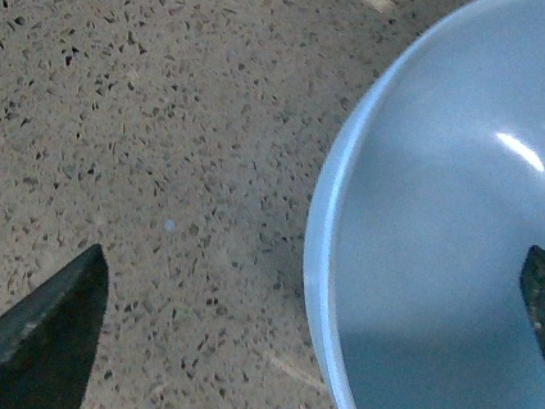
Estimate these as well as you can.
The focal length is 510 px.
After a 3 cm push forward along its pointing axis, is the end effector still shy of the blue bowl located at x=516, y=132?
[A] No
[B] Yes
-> [B]
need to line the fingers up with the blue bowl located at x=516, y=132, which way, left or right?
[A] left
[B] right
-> [B]
